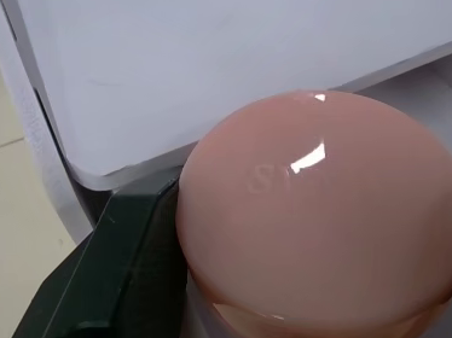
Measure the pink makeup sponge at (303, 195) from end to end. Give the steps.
Actual span ~ 5.5 cm
Edges: (238, 111), (414, 337)
Span in the image = sqrt((414 - 238)**2 + (337 - 111)**2) = 286 px
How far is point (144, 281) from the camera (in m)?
0.07
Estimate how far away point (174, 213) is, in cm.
9.1
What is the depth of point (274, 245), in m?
0.08
